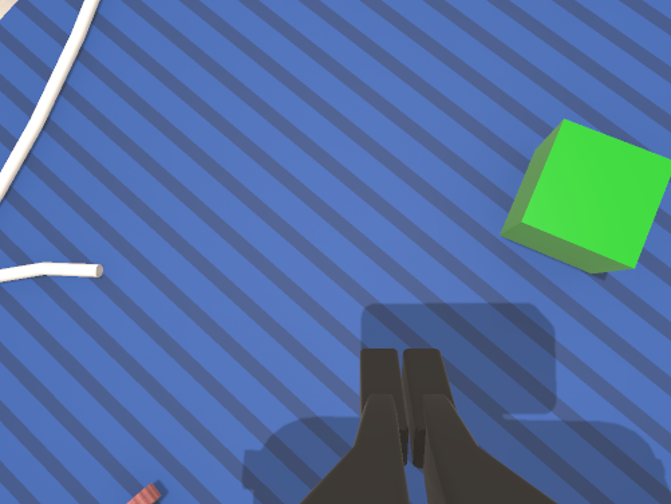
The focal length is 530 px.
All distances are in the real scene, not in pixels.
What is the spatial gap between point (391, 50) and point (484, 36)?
3.3cm

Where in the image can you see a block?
(588,199)

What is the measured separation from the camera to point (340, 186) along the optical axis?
7.09 inches

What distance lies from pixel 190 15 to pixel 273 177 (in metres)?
0.070

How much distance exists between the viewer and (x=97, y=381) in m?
0.185

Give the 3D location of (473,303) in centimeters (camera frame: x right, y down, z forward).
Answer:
(4.5, 1.7, 17.2)

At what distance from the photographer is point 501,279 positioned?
0.171 meters

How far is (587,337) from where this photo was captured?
6.55 inches

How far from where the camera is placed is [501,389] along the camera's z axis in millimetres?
168

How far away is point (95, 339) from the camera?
0.186 metres

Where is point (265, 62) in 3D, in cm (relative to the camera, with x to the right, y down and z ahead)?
(-2.5, -6.8, 18.7)

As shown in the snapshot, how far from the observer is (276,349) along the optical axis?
7.01 inches

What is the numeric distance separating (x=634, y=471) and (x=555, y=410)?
2.9 cm

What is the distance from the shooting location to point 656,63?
171 mm

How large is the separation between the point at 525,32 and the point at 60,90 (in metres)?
0.169
